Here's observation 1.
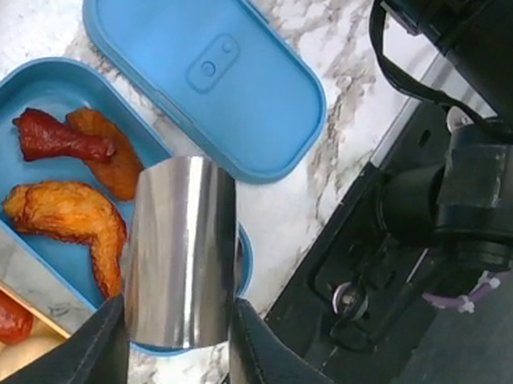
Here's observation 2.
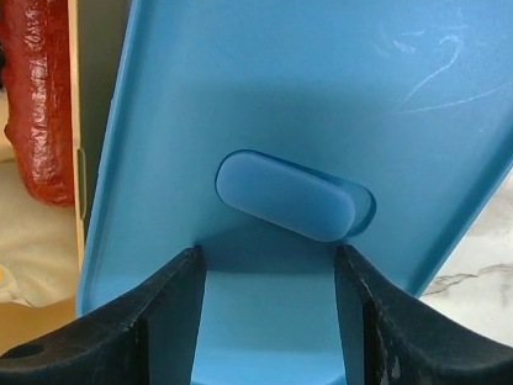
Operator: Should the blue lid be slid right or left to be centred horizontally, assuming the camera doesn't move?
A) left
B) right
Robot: A)
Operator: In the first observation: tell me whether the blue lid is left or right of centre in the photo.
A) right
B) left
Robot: B)
